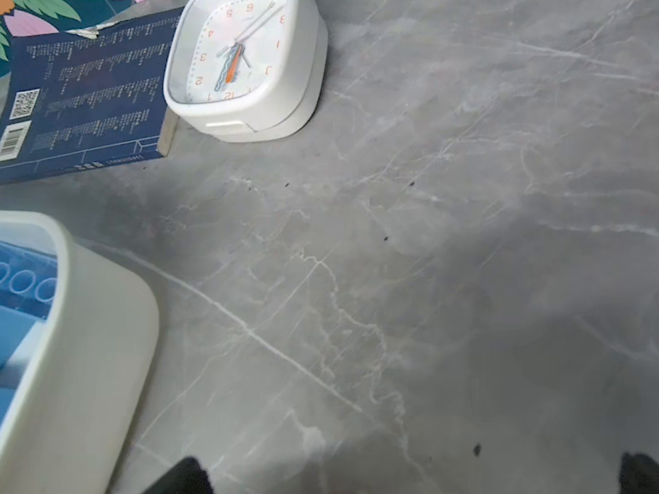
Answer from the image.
camera-to-spot at (211,25) distance: 11.2 inches
the spot at (91,329) distance from lens: 8.2 inches
the spot at (585,299) camera range: 6.0 inches
the spot at (199,152) depth value: 11.9 inches
